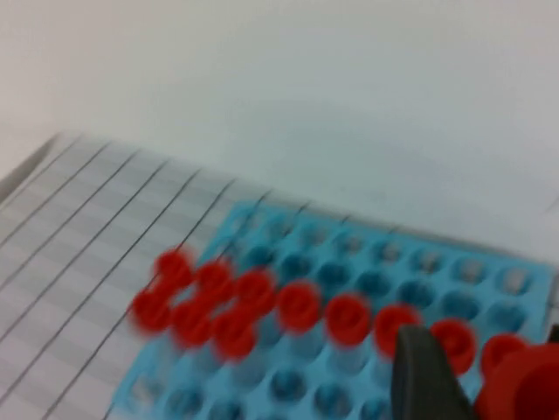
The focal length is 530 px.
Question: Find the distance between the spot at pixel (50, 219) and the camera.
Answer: The spot at pixel (50, 219) sits about 590mm away.

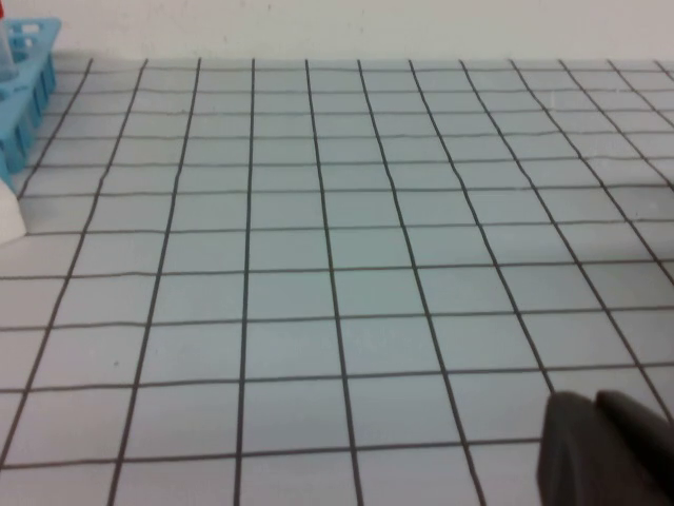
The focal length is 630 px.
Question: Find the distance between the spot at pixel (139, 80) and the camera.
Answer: The spot at pixel (139, 80) sits about 547mm away.

